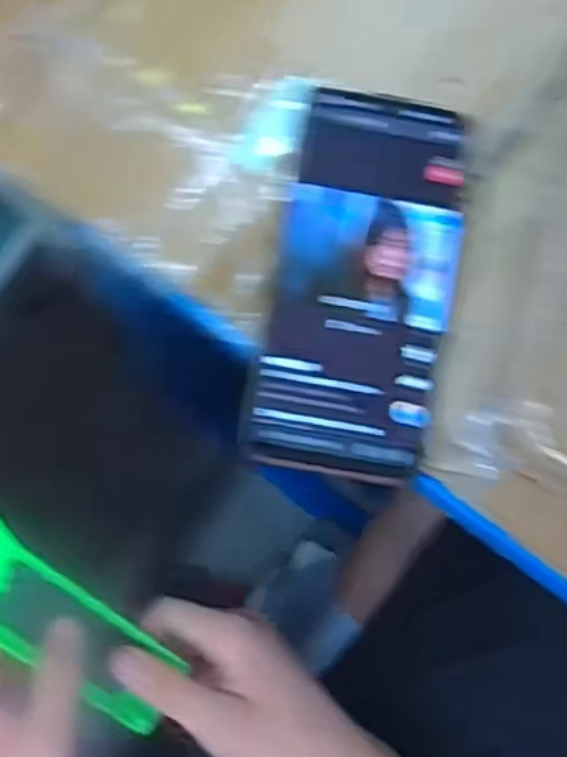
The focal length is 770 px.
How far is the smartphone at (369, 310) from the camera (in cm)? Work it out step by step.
Edges: (394, 97), (331, 474)
Real size parallel to the image plane ≈ 16.5 cm
Size in the image = sqrt((394 - 331)^2 + (474 - 97)^2) = 382 px
Distance = focal length * real size / size in the image = 770 * 16.5 / 382 = 33.3 cm
